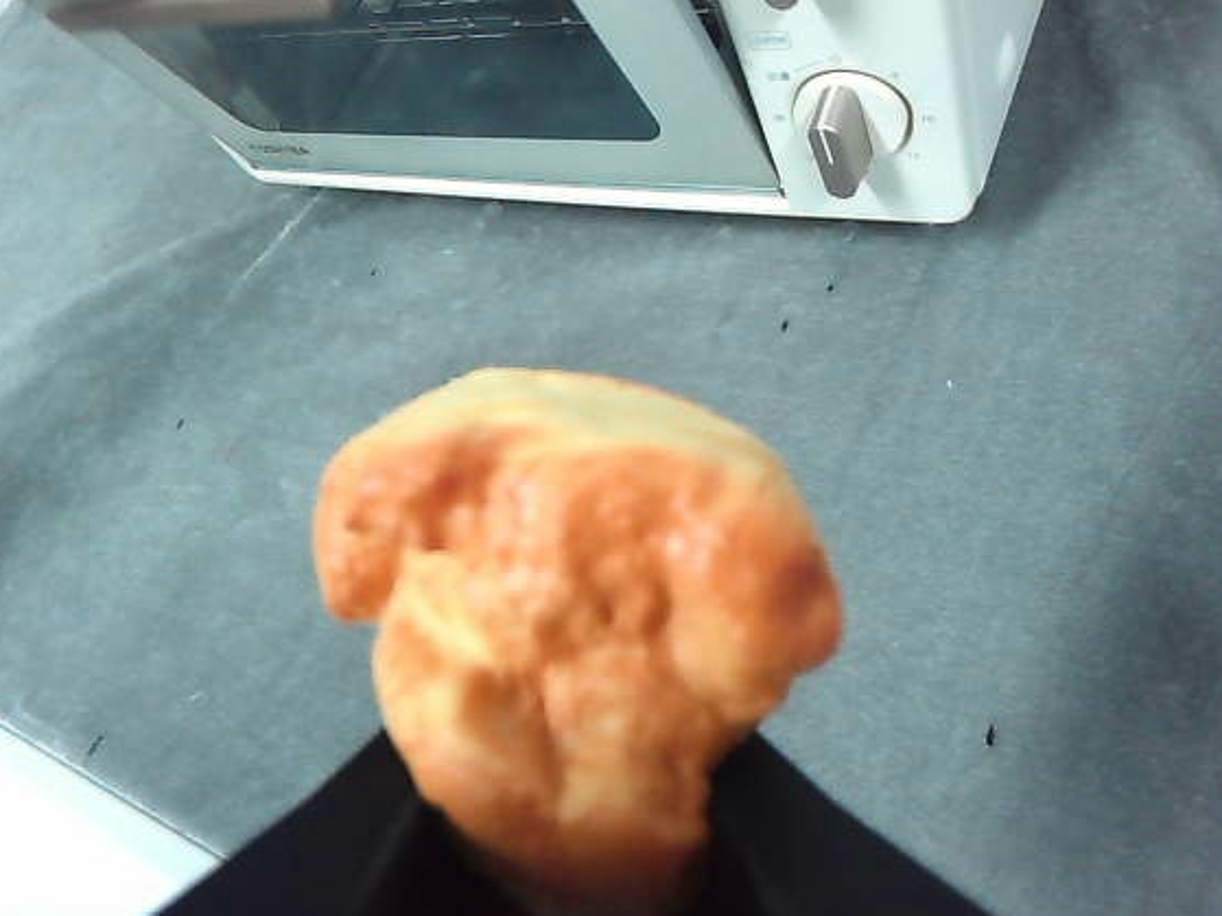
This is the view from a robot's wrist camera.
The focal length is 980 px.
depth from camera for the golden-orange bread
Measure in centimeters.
8.0 centimeters
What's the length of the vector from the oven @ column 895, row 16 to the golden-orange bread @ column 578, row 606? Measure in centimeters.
24.4 centimeters
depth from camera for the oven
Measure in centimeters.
26.7 centimeters
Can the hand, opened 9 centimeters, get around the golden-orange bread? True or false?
true
